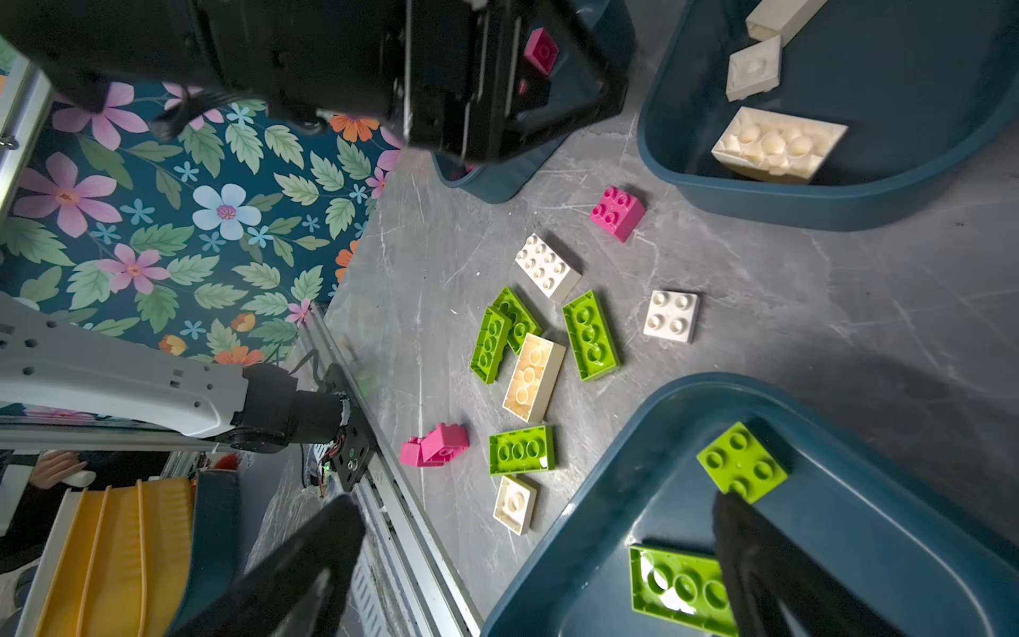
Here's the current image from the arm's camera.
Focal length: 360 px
x, y, z in millimetres of the magenta square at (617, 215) relative to the camera (x right, y down, z forward)?
Answer:
(70, -69, 286)
